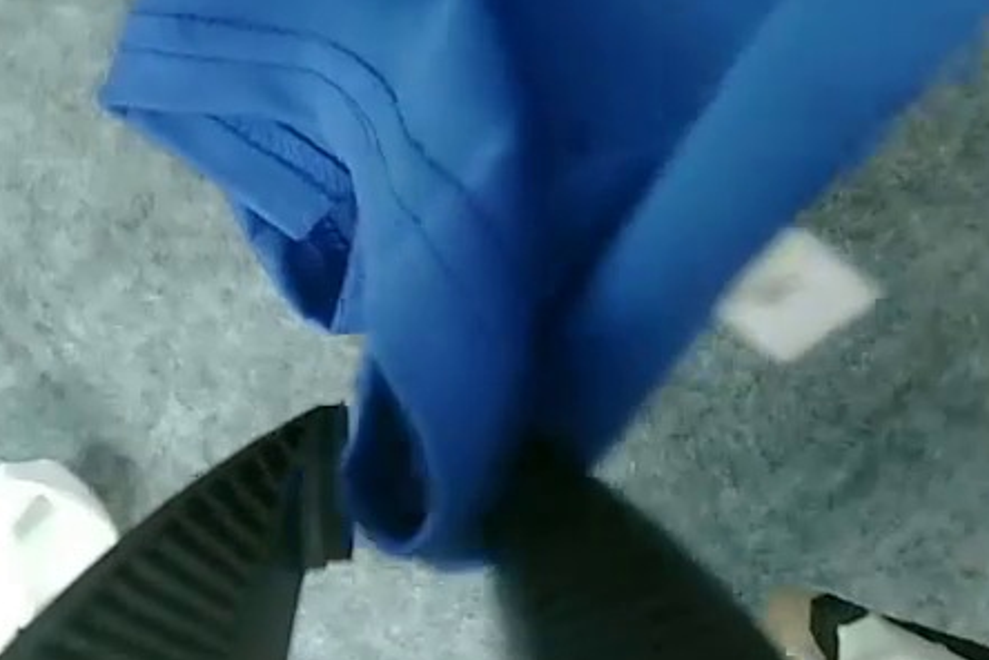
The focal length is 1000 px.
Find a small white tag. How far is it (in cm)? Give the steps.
Position in the image: (800, 290)
Opposite edges: (752, 345), (841, 255)
Span in the image = sqrt((841 - 752)^2 + (345 - 255)^2) = 127 px
Physical span: about 2.5 cm
Depth = focal length * physical span / span in the image = 1000 * 2.5 / 127 = 19.7 cm
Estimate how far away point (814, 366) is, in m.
0.211
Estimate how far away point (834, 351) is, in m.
0.210
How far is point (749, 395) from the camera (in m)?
0.214
